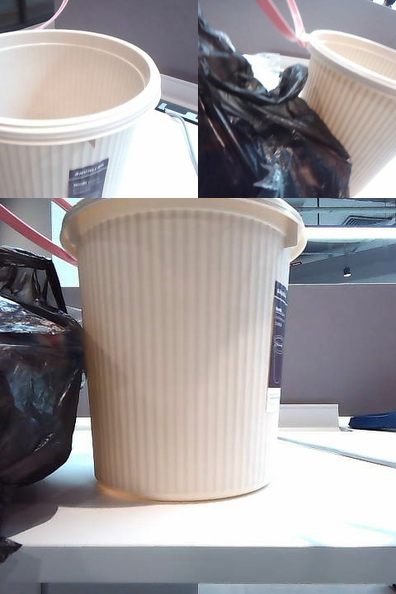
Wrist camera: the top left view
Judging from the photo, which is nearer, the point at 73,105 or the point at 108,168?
the point at 108,168

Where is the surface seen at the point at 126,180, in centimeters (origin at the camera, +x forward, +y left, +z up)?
(49.6, -4.9, -14.6)

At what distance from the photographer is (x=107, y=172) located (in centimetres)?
28.2

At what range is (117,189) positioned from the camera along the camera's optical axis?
0.34 metres

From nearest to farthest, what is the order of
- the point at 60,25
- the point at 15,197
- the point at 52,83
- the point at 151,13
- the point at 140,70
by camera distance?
the point at 15,197 < the point at 140,70 < the point at 52,83 < the point at 151,13 < the point at 60,25

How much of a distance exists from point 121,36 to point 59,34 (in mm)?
473

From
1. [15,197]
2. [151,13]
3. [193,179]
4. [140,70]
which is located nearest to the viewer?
[15,197]

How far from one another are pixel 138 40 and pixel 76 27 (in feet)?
0.74

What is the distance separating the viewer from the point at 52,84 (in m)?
0.42

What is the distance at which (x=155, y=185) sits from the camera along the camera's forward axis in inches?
19.32

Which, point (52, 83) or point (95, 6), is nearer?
point (52, 83)

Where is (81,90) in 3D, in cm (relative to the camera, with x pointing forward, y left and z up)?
(42.9, 2.8, 1.4)

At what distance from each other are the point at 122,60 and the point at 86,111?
0.11m

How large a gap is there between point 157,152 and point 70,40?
0.30 meters

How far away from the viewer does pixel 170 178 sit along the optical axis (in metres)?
0.51

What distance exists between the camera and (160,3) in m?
0.74

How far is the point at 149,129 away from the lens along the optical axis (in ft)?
2.07

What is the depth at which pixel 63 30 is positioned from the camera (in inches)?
15.76

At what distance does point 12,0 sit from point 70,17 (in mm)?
2680

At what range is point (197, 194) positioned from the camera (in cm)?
48.3

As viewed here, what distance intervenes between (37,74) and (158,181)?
286 mm

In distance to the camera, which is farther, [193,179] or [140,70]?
[193,179]

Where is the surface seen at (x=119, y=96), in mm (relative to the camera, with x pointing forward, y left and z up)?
(389, -29, 3)
